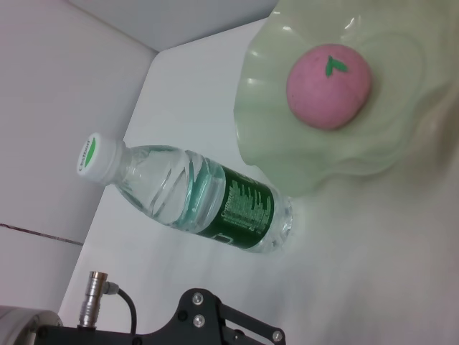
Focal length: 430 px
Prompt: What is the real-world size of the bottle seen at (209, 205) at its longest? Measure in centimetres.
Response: 17.8 centimetres.

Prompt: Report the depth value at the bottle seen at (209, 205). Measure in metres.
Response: 0.319 metres.

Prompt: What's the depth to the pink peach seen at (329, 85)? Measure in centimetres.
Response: 32.6 centimetres.

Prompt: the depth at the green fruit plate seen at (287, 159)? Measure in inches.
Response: 13.9 inches.

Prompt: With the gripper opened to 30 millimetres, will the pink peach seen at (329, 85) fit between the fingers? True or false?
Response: False.

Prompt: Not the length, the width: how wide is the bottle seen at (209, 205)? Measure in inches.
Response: 2.3 inches.

